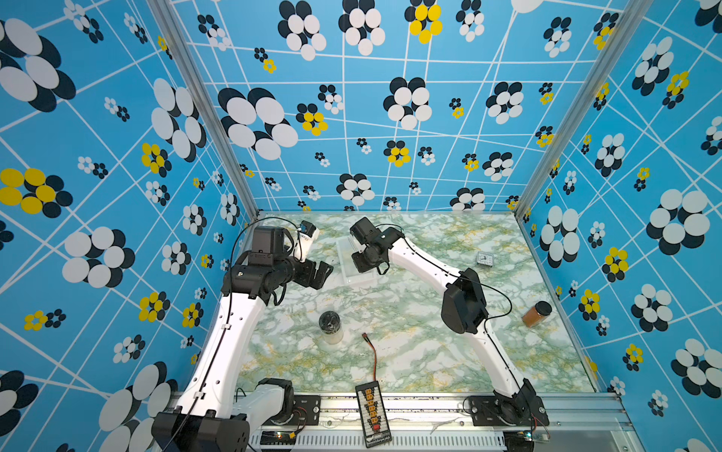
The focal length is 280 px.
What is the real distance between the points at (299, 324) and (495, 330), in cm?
64.0
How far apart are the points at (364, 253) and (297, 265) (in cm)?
24.6
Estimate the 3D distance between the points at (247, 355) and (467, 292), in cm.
67.4
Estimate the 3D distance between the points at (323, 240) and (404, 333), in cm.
48.9
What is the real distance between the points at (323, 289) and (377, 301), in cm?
19.7
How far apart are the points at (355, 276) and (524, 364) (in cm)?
58.8
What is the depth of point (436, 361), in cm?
83.3
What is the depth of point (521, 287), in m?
0.988
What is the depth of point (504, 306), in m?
0.943
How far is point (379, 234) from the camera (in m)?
0.775
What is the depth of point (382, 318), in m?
0.922
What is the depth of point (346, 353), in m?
0.849
